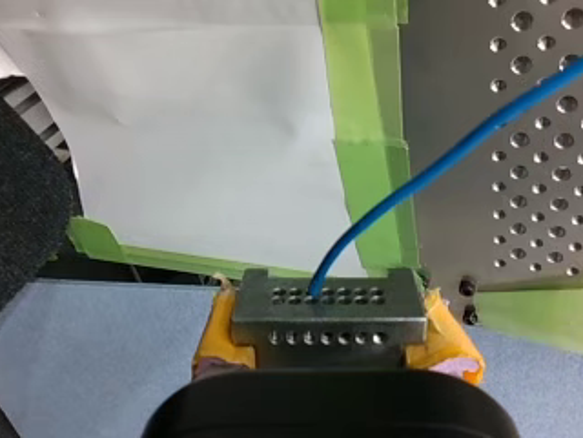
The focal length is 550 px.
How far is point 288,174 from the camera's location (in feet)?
1.163

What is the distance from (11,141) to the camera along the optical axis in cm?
44.8

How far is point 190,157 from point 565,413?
1.176ft

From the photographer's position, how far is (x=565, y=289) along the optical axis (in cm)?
32.4

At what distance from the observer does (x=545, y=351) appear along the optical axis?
406 mm

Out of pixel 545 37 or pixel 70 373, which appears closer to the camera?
pixel 545 37

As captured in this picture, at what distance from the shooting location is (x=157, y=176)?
422 mm

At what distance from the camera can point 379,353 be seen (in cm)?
12.5

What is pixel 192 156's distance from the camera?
0.388 meters

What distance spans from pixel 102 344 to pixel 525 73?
0.462 m

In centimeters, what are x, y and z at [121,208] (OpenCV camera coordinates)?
(-14.4, -0.8, 47.4)

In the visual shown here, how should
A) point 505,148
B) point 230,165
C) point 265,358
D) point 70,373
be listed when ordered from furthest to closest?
1. point 70,373
2. point 230,165
3. point 505,148
4. point 265,358

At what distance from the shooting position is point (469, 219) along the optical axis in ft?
1.044

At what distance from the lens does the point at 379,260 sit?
37.4 centimetres

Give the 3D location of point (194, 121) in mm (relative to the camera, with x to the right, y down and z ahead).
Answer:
(-63, -64, 364)

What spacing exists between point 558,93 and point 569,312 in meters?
0.147

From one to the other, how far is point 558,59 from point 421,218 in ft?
0.404

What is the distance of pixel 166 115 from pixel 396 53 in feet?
0.567

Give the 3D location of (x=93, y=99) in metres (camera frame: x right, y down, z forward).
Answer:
(-0.142, -0.086, 0.408)

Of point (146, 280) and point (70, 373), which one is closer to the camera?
point (146, 280)

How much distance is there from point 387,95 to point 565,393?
0.973 feet

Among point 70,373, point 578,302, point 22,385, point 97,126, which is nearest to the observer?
point 578,302

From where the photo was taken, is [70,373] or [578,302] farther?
[70,373]
